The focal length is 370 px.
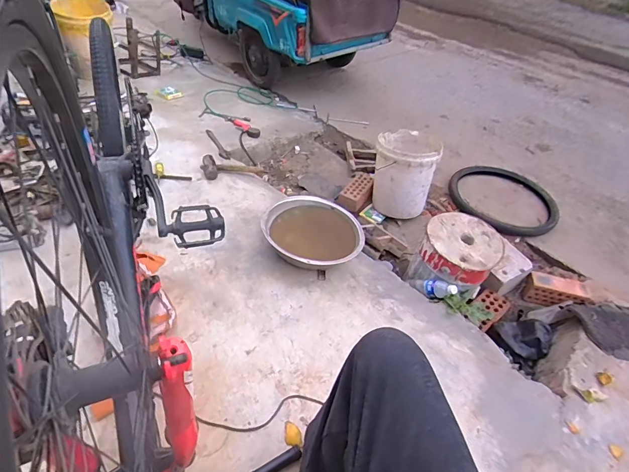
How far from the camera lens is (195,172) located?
165.7cm

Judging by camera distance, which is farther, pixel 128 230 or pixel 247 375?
pixel 247 375

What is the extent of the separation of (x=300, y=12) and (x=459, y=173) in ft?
4.411

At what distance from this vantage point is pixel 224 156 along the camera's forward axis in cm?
185.4

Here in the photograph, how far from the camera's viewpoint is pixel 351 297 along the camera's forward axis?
1254 millimetres

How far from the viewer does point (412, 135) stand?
73.62 inches

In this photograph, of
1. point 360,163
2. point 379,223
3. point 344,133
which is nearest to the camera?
point 379,223

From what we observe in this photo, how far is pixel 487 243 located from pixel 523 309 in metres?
0.384

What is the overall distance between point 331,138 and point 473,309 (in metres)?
1.500

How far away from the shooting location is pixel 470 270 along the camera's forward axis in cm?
129.5

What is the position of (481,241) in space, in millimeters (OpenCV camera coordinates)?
(611, 21, 1364)

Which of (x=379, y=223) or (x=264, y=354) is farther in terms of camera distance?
(x=379, y=223)

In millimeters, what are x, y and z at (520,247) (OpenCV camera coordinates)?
(1021, 59, 1850)

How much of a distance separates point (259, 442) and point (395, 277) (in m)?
0.744

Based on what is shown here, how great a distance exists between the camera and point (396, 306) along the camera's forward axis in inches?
49.88

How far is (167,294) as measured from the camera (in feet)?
3.787

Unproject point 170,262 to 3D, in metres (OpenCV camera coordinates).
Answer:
(-0.479, 0.088, 1.240)

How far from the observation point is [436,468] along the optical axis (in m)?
0.460

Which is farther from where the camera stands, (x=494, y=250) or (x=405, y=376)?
(x=494, y=250)

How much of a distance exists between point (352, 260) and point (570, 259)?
4.460ft

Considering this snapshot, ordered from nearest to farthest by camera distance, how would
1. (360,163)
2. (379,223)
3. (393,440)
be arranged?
(393,440)
(379,223)
(360,163)

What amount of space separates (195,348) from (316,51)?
203.0 centimetres

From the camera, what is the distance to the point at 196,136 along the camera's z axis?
194.9cm
